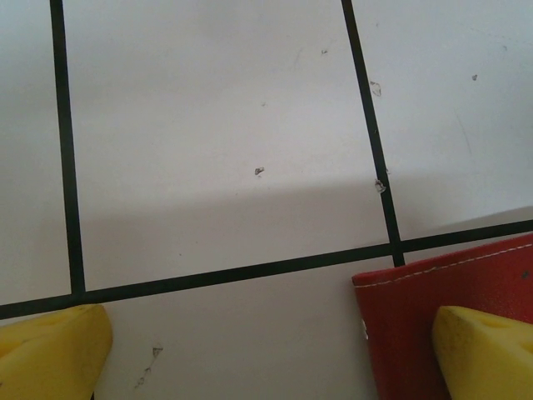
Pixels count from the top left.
1. Must the jaws be moved left so they line up with the red card holder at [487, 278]? Write 1 for yes and 0 for no.
0
2. How much farther forward along the gripper's axis is the red card holder than the fingertips, in cm? Just the number.
0.9
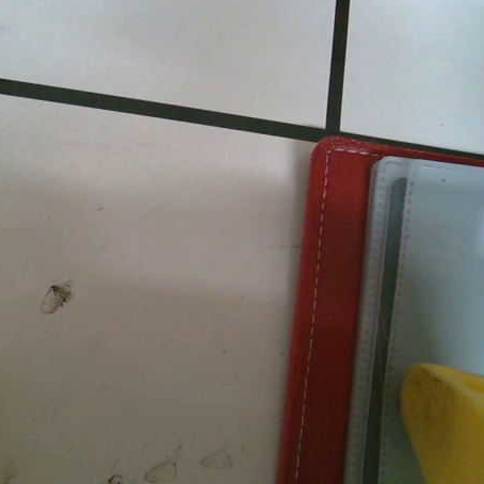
3. Must the jaws be moved left so they line up with the red card holder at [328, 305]? Write 1 for yes and 0 for no.
0
4. How much farther forward along the gripper's axis is the red card holder than the fingertips, in cm? Just the number.
1.2
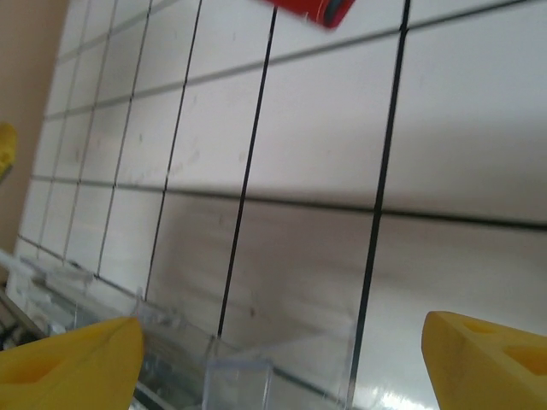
5. Must the jaws be moved left so they line up with the red holder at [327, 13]? Write 1 for yes and 0 for no.
0
6. How much farther forward along the gripper's axis is the red holder than the fingertips, in cm? Just the number.
16.2
